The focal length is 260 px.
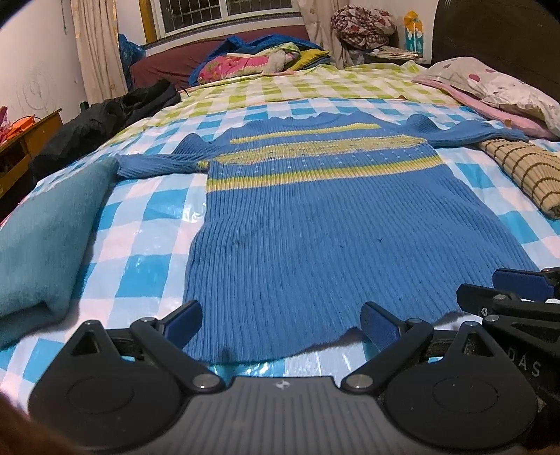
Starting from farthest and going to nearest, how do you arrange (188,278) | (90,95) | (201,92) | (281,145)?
(90,95) → (201,92) → (281,145) → (188,278)

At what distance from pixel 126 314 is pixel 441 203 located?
0.351 m

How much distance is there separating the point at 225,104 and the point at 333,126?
1.387 ft

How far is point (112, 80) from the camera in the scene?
1578 millimetres

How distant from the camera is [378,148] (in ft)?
1.179

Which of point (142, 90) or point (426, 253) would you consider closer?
point (426, 253)

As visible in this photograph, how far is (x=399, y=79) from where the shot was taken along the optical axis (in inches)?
34.21

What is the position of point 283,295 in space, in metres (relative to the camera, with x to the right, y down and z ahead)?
(0.000, 0.040, 0.204)

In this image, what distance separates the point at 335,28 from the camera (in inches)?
59.36

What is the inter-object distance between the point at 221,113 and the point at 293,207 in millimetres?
505

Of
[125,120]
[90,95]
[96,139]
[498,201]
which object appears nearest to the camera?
[498,201]

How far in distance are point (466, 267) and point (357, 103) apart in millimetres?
572

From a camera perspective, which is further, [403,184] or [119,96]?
[119,96]

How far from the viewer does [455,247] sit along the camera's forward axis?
0.211 meters

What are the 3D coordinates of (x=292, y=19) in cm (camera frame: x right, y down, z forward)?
(7.9, -190.8, 160.2)

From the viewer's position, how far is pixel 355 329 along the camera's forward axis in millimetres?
180

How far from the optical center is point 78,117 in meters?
0.628

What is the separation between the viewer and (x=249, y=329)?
187 millimetres

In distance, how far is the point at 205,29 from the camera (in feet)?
5.302

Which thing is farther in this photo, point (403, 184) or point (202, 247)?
point (403, 184)

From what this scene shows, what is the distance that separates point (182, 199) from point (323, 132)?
0.878 ft

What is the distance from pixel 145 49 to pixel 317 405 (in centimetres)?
272.4

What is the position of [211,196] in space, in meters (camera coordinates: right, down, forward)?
(-0.087, -0.058, 0.309)
